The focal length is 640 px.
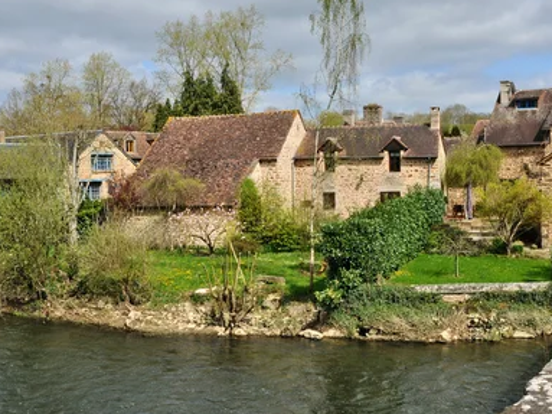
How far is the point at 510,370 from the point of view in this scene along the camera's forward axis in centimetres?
1730

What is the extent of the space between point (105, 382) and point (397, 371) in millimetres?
7908

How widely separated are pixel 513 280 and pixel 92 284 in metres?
16.2

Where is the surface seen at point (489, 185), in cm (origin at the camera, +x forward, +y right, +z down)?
(2991, 1017, -103)

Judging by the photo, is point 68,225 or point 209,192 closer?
point 68,225

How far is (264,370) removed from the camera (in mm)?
18262

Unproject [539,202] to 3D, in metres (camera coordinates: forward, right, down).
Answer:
(27.90, 11.78, -0.19)

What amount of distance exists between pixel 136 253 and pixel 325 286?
24.1 ft

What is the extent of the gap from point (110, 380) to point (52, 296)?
968 centimetres

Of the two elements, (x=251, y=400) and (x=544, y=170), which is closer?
(x=251, y=400)

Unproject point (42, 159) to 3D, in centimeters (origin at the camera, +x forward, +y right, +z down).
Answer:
(3139, -1123, -229)

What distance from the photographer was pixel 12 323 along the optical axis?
24438 mm

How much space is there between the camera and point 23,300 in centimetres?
2646

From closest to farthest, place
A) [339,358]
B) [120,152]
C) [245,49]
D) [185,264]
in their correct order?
[339,358], [185,264], [120,152], [245,49]

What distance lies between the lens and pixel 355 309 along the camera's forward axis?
2128cm

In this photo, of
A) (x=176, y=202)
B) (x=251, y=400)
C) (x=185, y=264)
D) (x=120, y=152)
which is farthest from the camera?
(x=120, y=152)

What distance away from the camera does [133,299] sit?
2464 centimetres

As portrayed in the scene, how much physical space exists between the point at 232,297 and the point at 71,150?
851 inches

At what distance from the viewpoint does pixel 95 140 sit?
39944mm

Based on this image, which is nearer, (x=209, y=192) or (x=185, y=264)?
(x=185, y=264)

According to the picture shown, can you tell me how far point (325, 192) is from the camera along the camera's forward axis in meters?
37.3

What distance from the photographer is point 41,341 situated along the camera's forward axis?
21.7m

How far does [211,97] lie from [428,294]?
3196 centimetres
